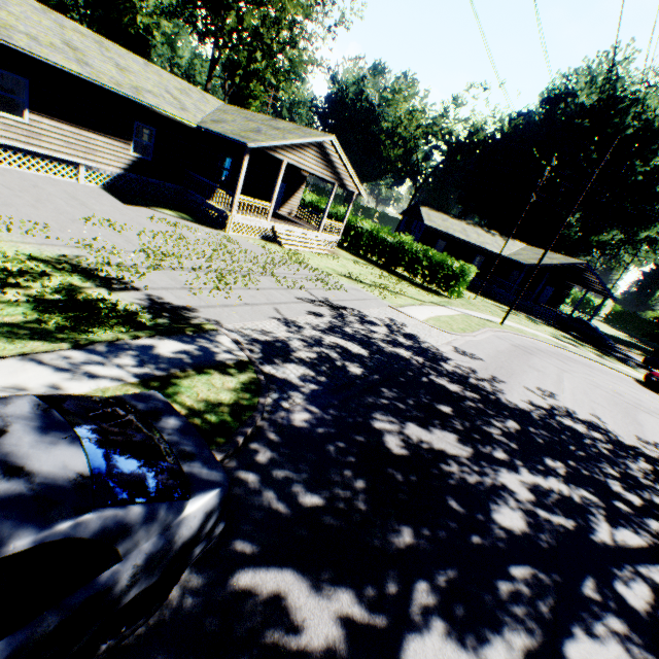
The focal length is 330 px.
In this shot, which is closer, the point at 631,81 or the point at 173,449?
the point at 173,449

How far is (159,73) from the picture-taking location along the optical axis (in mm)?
19359

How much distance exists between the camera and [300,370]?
767 cm

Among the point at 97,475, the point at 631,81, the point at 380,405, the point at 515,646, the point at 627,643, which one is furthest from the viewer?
the point at 631,81

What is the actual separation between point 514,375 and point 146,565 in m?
14.2

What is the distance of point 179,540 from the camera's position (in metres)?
2.70

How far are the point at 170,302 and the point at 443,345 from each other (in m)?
10.2

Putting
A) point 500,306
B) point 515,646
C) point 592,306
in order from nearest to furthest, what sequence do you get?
point 515,646
point 500,306
point 592,306

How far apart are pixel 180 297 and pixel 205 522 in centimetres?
716

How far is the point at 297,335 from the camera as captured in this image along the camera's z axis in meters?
9.32

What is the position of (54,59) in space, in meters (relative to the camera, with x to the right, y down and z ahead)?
(-10.53, -10.34, 12.60)

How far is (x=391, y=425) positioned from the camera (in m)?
7.03

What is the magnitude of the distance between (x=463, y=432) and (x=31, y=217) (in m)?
13.8

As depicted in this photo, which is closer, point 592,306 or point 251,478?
point 251,478

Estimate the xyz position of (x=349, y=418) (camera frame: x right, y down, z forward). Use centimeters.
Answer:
(41, 182, 671)

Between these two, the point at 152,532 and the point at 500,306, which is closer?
the point at 152,532

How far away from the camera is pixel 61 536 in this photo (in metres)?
2.01

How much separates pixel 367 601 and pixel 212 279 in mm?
9638

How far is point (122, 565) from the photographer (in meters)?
2.33

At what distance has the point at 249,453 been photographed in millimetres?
5000

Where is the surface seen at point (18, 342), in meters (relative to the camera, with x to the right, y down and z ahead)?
(-5.06, 0.21, 5.35)

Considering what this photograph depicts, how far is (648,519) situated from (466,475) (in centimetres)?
480

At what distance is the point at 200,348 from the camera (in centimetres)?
689
